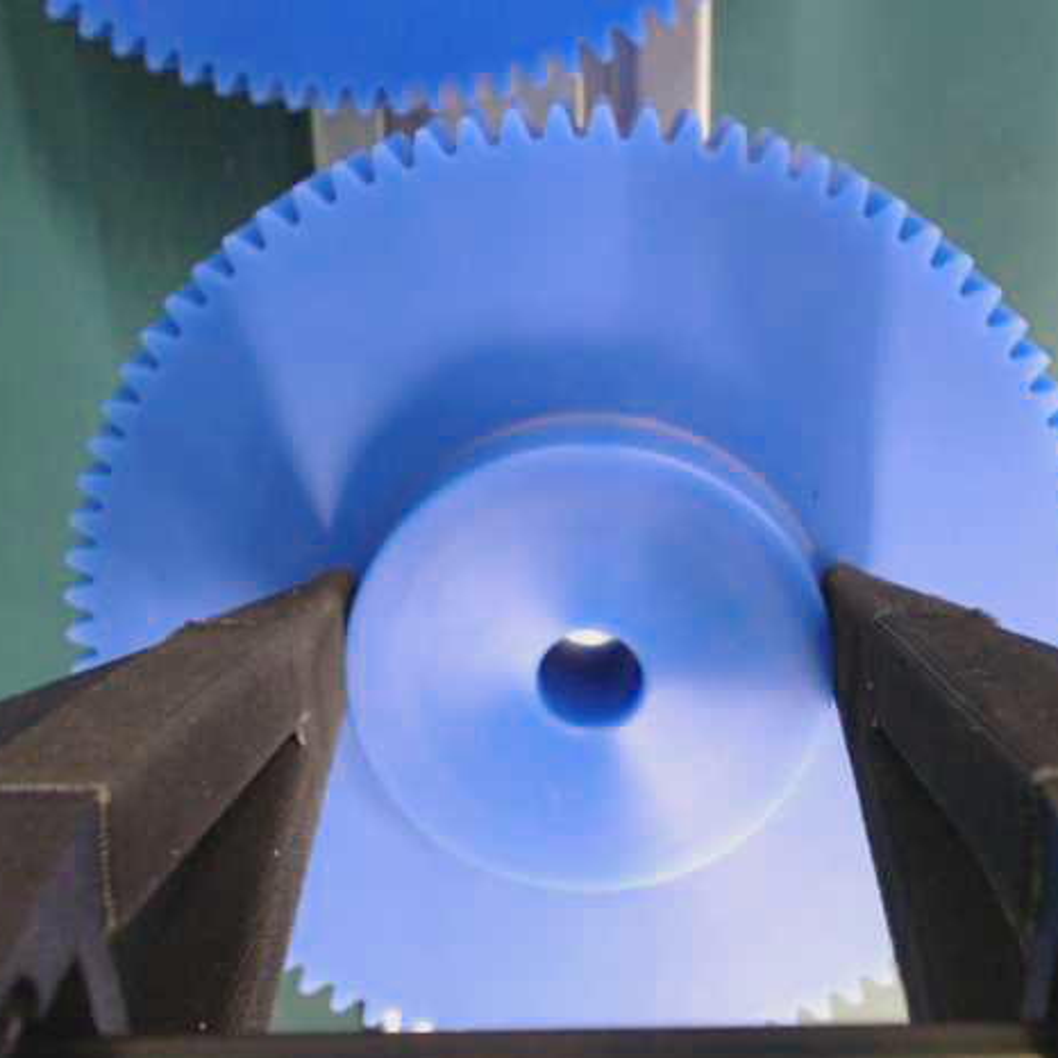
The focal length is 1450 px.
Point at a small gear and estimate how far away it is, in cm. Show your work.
Location: (589, 387)
Edge pixels: (334, 167), (882, 978)
Apparent size = sqrt((882 - 334)**2 + (978 - 167)**2) = 979 px
Actual size ~ 11.5 cm
Depth = focal length * actual size / apparent size = 1450 * 11.5 / 979 = 17.0 cm
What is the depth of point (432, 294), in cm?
15.6
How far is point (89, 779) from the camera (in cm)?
10.0
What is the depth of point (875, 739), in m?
0.143
